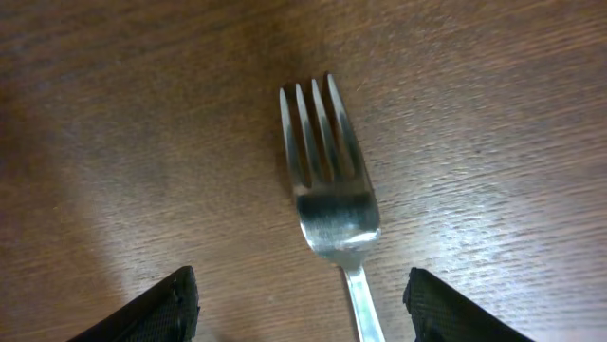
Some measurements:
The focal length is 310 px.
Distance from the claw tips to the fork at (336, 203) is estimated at 3 cm.
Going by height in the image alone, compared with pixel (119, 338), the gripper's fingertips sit higher.
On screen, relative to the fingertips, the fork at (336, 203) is higher.
